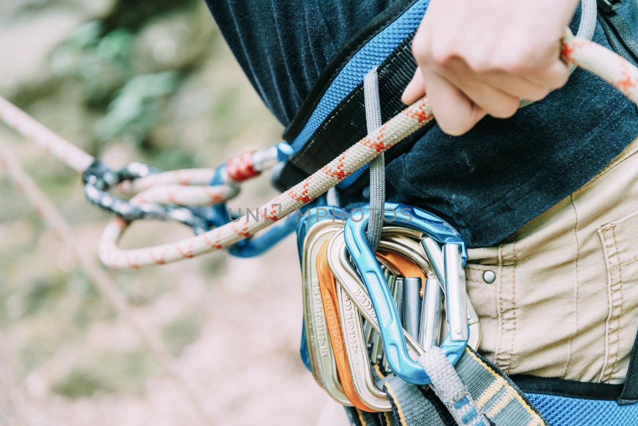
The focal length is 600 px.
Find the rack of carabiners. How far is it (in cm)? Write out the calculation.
Position in the image: (381, 300)
Edge pixels: (358, 407), (398, 205)
Size in pixels = √((398 − 358)² + (407 − 205)²) = 206 px
Real size ≈ 10.9 cm
Distance from the camera = focal length × real size / size in pixels = 600 × 10.9 / 206 = 31.7 cm
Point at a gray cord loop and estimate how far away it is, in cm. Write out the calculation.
Position in the image: (377, 161)
Edge pixels: (372, 70), (376, 249)
Size in pixels = √((376 − 372)² + (249 − 70)²) = 179 px
Real size ≈ 8.9 cm
Distance from the camera = focal length × real size / size in pixels = 600 × 8.9 / 179 = 29.8 cm
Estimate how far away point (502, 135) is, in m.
0.276
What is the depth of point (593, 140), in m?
0.275
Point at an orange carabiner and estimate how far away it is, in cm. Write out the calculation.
Position in the image: (335, 328)
Edge pixels: (321, 245), (356, 407)
Size in pixels = √((356 − 321)² + (407 − 245)²) = 166 px
Real size ≈ 9.1 cm
Distance from the camera = focal length × real size / size in pixels = 600 × 9.1 / 166 = 32.9 cm
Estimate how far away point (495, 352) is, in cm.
30.1
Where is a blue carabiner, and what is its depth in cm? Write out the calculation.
Position in the image: (382, 287)
Edge pixels: (387, 203), (415, 384)
Size in pixels = √((415 − 387)² + (384 − 203)²) = 183 px
Real size ≈ 9.1 cm
Distance from the camera = focal length × real size / size in pixels = 600 × 9.1 / 183 = 29.8 cm
